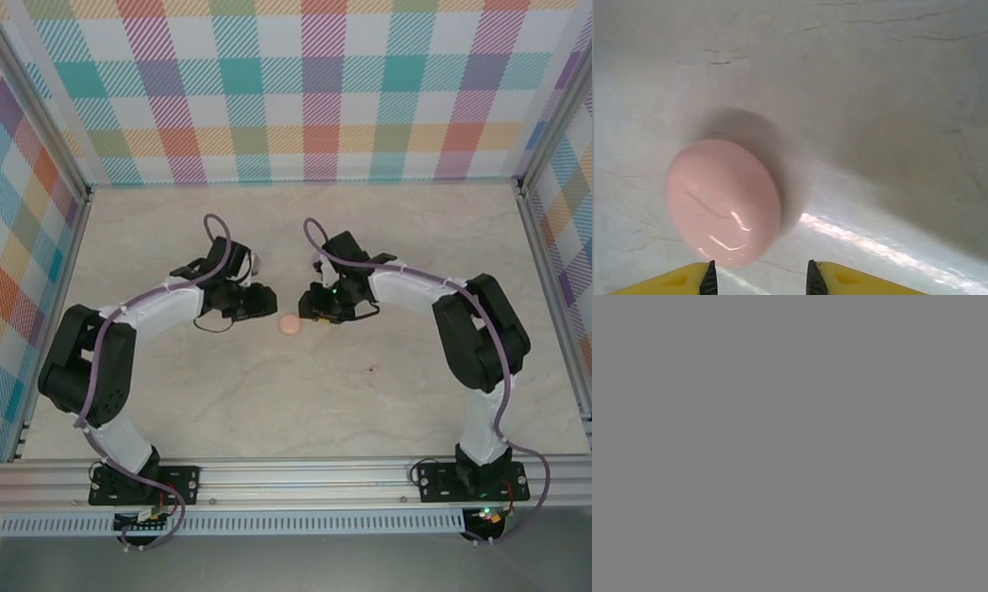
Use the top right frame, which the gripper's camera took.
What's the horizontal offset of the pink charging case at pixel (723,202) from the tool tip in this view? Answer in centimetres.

1.3 centimetres to the left

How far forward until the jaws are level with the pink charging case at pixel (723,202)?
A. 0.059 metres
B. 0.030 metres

B.

